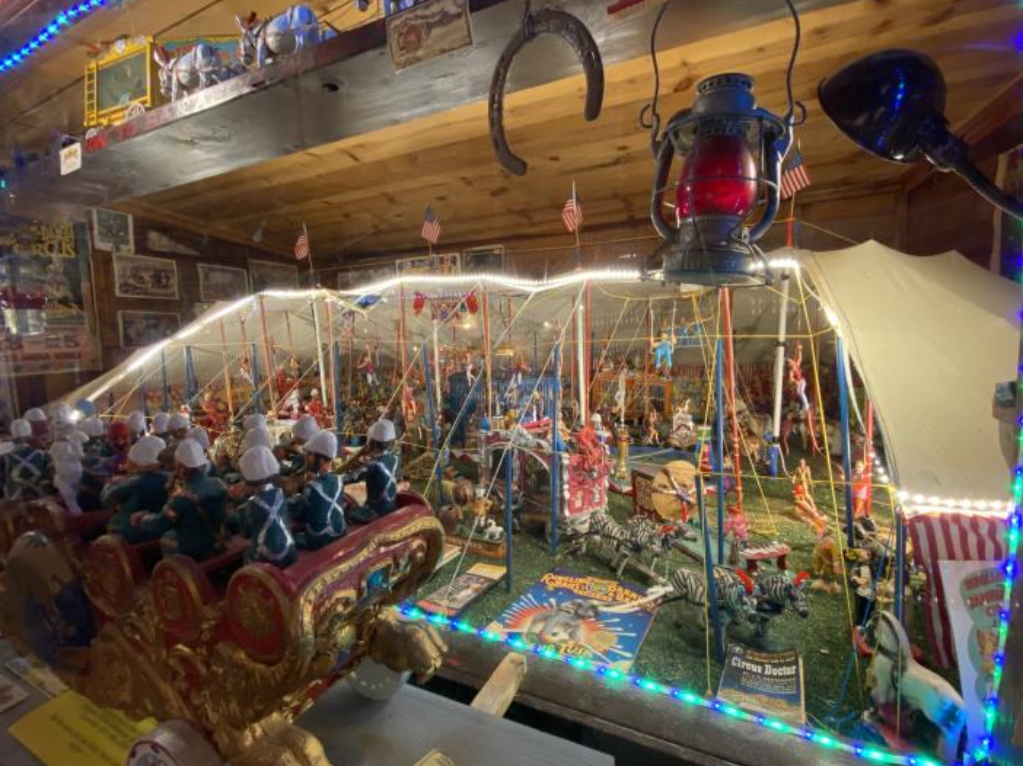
- depth of the toy soldier figurine near (x=319, y=495) (centimeters): 54
- the horse figurine near (x=912, y=686) depth from viewpoint (centimeters): 71
- the blue uniform figurine near (x=264, y=511) distance from lens (centimeters): 50
- 3D dist the horse figurine near (x=912, y=686) to the blue uniform figurine near (x=264, y=511) (centimeters): 84
- distance between pixel (x=703, y=192) and the toy soldier figurine near (x=319, y=495) (centimeters): 48
- pixel (x=703, y=192) depth estimate (centimeters): 49
